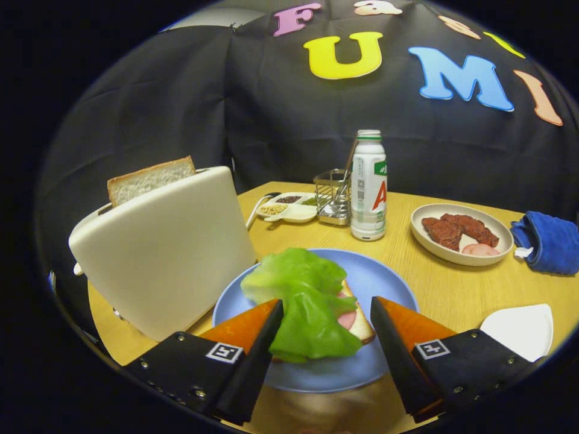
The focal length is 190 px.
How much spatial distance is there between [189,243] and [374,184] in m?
0.27

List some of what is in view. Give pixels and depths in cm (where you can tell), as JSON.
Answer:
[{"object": "bread", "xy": [360, 325], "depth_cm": 13.5}, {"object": "slice", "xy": [148, 179]}]

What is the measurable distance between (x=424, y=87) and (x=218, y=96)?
33.08 inches

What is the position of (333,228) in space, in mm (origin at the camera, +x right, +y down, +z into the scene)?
(86, 27, 379)

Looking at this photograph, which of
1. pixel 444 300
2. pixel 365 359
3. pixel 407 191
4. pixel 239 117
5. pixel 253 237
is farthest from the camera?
pixel 239 117

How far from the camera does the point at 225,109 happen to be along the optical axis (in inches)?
29.68

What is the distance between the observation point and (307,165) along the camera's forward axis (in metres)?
0.68

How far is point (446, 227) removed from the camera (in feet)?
0.86

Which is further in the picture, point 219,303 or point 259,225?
point 259,225

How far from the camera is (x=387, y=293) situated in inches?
6.96

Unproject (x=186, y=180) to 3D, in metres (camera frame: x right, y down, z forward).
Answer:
(-0.112, -0.044, 0.183)

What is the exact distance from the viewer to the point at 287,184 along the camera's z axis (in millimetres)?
731

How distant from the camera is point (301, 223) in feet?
1.38

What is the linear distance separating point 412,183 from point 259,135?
24.40 inches

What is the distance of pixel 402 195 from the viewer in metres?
0.48

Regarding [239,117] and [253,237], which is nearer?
[253,237]

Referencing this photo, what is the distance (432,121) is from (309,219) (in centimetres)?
50.6

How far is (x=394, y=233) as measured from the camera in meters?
0.32
